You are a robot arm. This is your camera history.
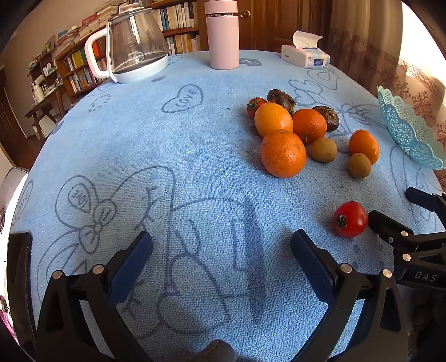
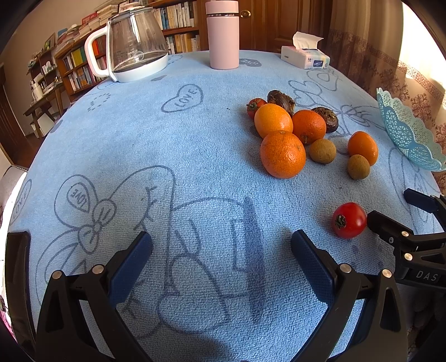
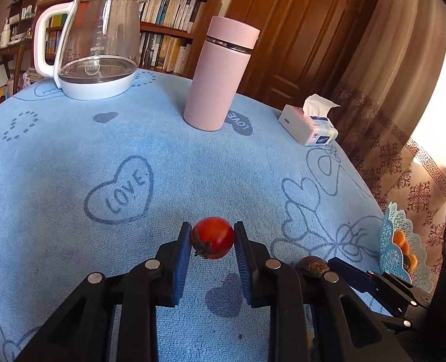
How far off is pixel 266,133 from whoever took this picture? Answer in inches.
Pixel 266,133 has a depth from the camera of 13.0 inches.
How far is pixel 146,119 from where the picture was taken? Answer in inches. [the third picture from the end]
From where the picture was taken, pixel 146,119 is about 7.8 inches away.
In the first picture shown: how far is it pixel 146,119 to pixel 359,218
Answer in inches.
A straight line from pixel 146,119 to pixel 359,218 would be 9.7 inches long.
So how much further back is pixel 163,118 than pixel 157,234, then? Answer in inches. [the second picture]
The depth offset of pixel 163,118 relative to pixel 157,234 is 3.2 inches.
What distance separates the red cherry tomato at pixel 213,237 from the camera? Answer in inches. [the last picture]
Looking through the camera, the red cherry tomato at pixel 213,237 is about 4.4 inches away.
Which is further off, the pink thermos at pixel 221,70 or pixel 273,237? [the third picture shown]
Depth comparison of the pink thermos at pixel 221,70 and pixel 273,237: the farther is the pink thermos at pixel 221,70.
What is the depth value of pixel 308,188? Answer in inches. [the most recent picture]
The camera's distance to pixel 308,188 comes out to 10.2 inches.
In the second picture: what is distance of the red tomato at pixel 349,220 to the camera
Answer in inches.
Measured from the camera, the red tomato at pixel 349,220 is 3.6 inches away.
